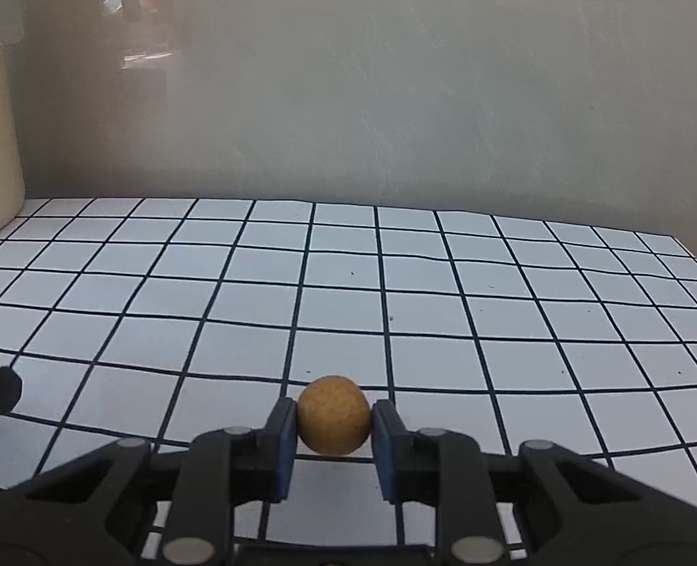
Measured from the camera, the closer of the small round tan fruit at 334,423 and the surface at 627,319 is the small round tan fruit at 334,423.
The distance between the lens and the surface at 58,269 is 0.283 meters.
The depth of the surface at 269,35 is 0.343 meters.
